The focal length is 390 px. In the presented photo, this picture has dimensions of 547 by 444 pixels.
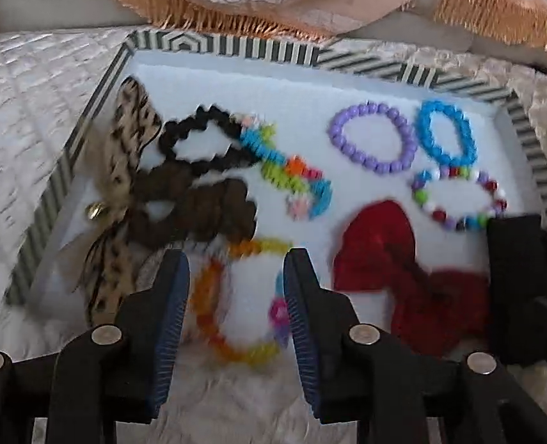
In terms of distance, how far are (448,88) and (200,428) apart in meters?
0.301

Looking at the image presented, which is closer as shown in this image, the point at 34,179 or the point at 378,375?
the point at 378,375

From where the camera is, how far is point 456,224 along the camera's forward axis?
0.245 m

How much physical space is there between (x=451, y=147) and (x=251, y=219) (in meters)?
0.174

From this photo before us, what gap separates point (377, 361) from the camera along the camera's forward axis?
7.5 centimetres

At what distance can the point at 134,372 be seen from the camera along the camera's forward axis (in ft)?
0.243

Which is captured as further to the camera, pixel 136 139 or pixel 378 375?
pixel 136 139

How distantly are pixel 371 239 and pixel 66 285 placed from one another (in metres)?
0.168

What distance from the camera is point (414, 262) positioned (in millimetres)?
213

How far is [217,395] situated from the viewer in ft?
0.617

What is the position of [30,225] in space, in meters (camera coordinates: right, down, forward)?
(-0.126, 0.006, 0.178)

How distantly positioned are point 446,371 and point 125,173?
195mm

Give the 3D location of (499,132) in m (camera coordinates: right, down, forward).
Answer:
(0.202, -0.071, 0.301)

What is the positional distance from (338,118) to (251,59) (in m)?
0.082

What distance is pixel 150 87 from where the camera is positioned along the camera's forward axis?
11.06 inches

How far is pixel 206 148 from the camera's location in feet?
0.851

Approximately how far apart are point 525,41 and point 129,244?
42.9 cm

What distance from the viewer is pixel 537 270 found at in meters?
0.202

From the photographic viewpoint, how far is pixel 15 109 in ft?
0.882

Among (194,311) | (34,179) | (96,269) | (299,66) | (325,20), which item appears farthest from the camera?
(325,20)

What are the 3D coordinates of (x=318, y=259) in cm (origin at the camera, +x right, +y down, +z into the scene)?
(2.6, 2.2, 23.0)

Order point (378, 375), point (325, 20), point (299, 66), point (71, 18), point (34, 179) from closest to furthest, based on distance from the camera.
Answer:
point (378, 375) → point (34, 179) → point (299, 66) → point (325, 20) → point (71, 18)

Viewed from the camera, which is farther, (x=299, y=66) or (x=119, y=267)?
(x=299, y=66)
